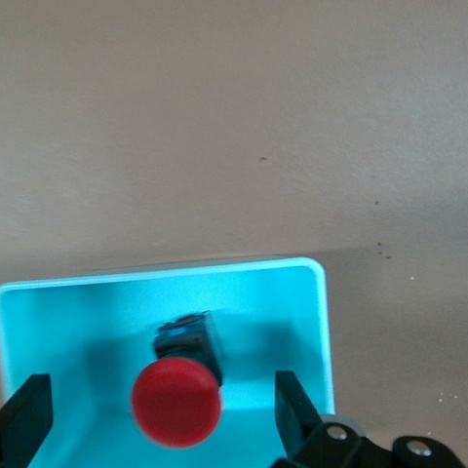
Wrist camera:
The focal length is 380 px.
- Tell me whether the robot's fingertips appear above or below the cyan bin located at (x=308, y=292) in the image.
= Below
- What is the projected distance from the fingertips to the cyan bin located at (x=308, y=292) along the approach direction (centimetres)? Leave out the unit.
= 1.0
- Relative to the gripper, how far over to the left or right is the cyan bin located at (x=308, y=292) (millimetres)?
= right 64
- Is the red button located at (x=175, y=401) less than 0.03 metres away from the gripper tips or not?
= Yes
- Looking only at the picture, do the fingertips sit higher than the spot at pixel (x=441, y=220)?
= No
